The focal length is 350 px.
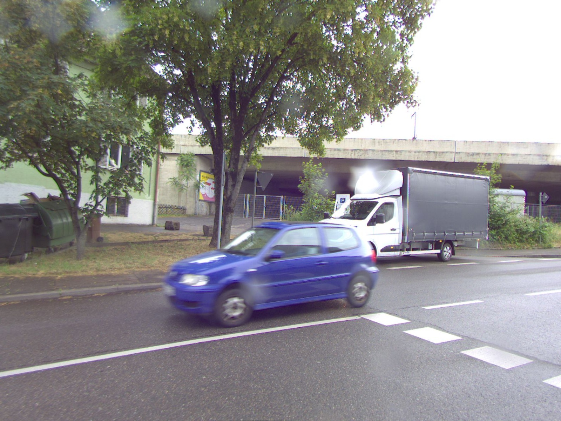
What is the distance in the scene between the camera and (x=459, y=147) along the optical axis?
2990cm

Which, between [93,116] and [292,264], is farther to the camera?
[93,116]

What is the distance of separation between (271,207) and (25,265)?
132 ft

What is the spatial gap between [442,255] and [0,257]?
1432 cm

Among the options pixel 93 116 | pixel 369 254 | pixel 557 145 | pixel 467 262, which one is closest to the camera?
pixel 369 254

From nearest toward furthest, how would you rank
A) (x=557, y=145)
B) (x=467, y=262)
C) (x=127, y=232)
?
(x=467, y=262), (x=127, y=232), (x=557, y=145)

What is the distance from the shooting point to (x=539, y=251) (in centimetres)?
1653

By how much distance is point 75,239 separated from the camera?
9.00m

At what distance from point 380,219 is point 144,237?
814 centimetres

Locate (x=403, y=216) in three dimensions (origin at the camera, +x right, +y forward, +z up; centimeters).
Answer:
(418, 1207, -20)

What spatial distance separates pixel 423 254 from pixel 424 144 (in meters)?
18.7

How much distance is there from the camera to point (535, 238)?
776 inches

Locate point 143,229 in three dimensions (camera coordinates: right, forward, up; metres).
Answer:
(-5.94, 14.64, -0.78)

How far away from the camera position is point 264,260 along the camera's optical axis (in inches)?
202

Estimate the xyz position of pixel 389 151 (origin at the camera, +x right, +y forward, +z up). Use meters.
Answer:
(9.39, 30.45, 4.93)

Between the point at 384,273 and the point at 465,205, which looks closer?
the point at 384,273

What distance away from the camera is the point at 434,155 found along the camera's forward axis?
3009cm

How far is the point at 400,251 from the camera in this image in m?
12.2

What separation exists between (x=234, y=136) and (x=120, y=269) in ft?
17.7

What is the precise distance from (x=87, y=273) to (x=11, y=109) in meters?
3.67

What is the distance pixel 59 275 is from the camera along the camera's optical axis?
743 cm

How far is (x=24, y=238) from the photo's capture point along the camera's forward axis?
8.44m
